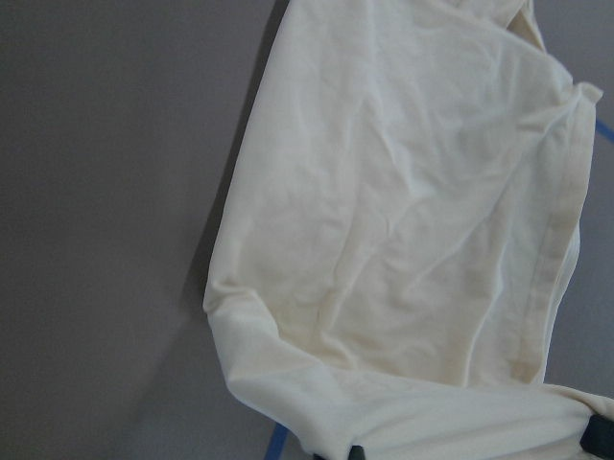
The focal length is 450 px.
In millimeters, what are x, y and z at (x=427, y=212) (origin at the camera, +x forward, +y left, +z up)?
(326, -87, 15)

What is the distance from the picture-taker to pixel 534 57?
0.355m

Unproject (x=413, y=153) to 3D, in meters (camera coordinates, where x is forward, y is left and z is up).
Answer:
(0.321, -0.076, 0.057)

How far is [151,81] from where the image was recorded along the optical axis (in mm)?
261

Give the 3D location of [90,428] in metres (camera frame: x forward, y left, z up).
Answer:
(0.249, 0.122, -0.110)

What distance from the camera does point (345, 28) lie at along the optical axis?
29.4 cm

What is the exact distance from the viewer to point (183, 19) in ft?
0.875

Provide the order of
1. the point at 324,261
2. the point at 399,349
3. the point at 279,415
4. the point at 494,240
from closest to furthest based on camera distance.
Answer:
the point at 279,415
the point at 324,261
the point at 399,349
the point at 494,240

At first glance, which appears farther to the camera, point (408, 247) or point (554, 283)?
point (554, 283)

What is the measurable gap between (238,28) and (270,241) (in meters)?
0.136

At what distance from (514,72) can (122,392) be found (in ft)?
1.178

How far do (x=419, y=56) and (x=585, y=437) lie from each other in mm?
267

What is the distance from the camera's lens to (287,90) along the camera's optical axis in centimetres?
28.1

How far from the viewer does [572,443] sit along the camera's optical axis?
0.255 meters

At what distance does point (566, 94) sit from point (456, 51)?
11.4cm

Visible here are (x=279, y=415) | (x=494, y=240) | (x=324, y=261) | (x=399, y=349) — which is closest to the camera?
(x=279, y=415)

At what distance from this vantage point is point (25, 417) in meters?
0.237

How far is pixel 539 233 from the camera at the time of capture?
36.7cm

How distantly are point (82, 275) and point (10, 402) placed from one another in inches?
2.94

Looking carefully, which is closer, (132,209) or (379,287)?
(132,209)

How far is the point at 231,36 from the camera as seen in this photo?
27.9 cm

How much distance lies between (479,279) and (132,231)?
0.249m

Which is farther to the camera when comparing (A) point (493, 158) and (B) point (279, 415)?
(A) point (493, 158)
